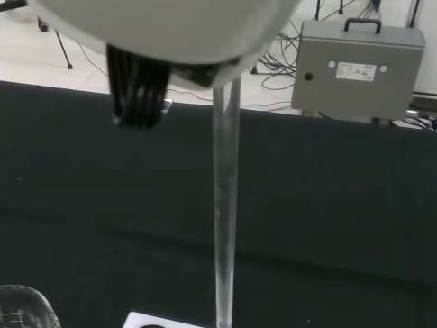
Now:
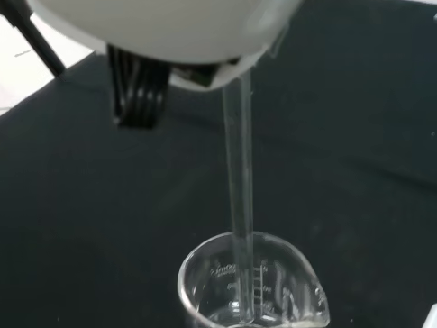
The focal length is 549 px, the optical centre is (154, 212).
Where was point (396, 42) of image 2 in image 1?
[126, 131]
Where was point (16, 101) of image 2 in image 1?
out of view
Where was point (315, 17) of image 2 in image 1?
[66, 114]
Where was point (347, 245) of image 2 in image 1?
[95, 288]
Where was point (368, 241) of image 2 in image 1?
[109, 282]
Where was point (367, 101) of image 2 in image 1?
[106, 178]
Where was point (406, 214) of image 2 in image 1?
[135, 259]
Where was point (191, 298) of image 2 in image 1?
out of view
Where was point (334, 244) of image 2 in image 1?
[86, 289]
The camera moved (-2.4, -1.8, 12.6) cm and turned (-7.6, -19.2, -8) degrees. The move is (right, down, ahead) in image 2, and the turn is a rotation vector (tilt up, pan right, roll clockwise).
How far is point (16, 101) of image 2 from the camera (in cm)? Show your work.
Match in image 1: out of view, so can't triangulate
Depth ≈ 206.9 cm
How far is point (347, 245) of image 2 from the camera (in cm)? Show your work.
Match in image 1: (95, 288)
Lens distortion: small
Corrected for the turn = (95, 288) rotated by (7.6, 19.2, 8) degrees = (276, 219)
Shift in x = 276 - 347 = -71 px
Pixels from centre = 276 - 154 = 122 px
Depth = (focal length * move right - pixels from centre * move ahead) / shift = (549 * (-2.4) - 122 * 12.6) / (-71) = (-1317.6 - 1537.2) / (-71) = -2854.8 / (-71) = 40.2 cm
